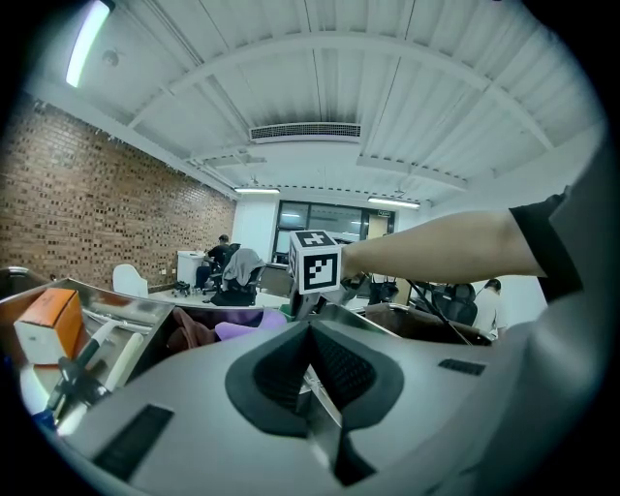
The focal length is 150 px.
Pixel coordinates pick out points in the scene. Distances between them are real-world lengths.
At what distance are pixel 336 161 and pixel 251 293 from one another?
298.7 cm

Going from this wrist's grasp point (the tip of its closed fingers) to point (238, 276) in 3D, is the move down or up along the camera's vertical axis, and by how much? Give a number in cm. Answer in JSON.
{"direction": "down", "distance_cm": 49.8}

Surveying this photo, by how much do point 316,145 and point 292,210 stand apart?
3.390 meters

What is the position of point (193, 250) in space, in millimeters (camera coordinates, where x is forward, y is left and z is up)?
(3817, 3666, -169)

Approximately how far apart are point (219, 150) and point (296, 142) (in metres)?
1.855

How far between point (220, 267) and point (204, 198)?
2542 mm

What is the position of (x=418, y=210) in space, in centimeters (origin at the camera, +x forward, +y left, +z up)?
(427.3, -362.6, 116.4)

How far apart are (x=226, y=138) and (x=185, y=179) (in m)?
1.799

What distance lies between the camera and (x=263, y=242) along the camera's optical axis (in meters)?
5.439

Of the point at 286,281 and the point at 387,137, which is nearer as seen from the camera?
the point at 387,137

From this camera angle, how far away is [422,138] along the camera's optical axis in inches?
76.14

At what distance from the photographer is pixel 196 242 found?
3919mm

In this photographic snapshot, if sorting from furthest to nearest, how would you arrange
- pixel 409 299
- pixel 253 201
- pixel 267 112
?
pixel 253 201
pixel 409 299
pixel 267 112

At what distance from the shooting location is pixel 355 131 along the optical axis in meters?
1.862

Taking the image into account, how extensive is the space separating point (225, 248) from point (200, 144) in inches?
105.93

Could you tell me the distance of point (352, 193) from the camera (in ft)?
16.123

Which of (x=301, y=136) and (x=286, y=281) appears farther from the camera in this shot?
(x=286, y=281)

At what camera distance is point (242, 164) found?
323.5cm

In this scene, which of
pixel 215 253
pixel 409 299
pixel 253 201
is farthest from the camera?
pixel 253 201

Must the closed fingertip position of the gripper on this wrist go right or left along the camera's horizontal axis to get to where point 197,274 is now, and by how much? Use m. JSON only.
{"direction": "left", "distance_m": 3.137}

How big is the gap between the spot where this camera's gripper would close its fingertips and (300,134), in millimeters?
2632

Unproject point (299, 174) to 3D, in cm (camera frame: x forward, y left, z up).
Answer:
(418.2, 36.6, 212.5)

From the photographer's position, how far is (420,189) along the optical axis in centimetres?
357.3

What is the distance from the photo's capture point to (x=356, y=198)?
16.125 ft

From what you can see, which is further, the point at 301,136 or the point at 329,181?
the point at 329,181

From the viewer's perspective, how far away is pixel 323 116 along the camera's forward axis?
80.82 inches

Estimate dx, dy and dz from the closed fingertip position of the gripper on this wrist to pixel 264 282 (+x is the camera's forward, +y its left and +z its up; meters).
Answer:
(4.413, 1.519, -1.154)
